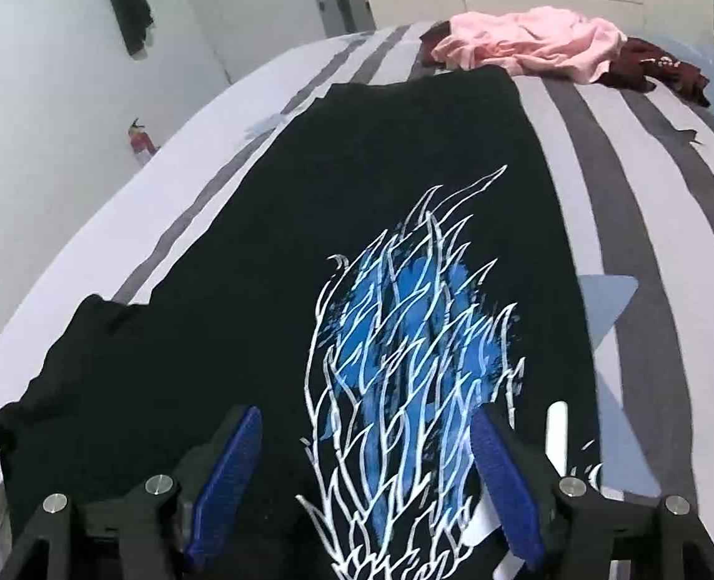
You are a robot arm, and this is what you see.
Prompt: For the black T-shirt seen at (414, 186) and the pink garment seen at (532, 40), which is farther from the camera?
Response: the pink garment

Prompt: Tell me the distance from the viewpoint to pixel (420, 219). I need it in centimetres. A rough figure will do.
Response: 26 cm

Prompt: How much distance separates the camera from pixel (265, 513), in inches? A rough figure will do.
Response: 6 in

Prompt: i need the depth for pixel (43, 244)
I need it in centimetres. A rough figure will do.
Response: 133 cm

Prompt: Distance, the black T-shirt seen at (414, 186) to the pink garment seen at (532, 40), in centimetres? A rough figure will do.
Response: 40 cm

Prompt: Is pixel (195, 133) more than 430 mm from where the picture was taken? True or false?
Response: true

